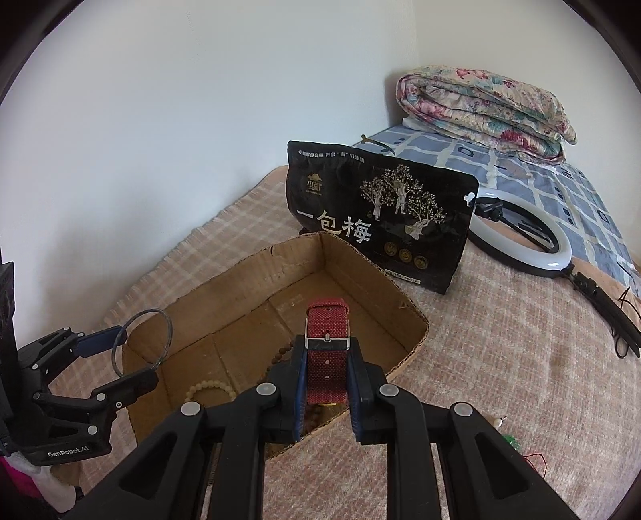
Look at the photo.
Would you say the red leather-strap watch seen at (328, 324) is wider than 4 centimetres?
no
